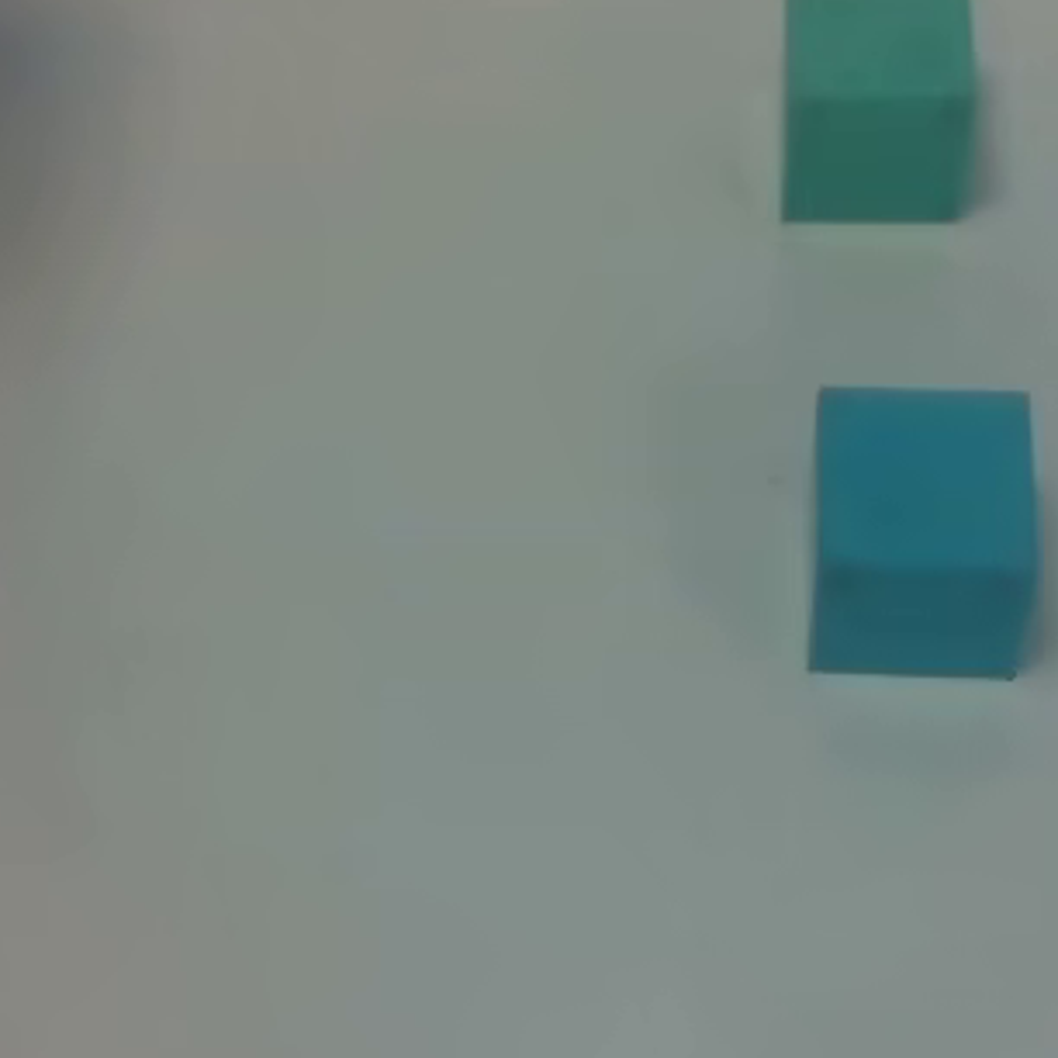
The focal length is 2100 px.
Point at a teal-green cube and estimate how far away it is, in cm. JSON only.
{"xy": [883, 63], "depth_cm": 44.9}
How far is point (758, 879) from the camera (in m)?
0.378
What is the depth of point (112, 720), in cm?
40.1
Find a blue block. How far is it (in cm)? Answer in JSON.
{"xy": [928, 506], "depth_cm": 38.1}
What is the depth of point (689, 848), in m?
0.382
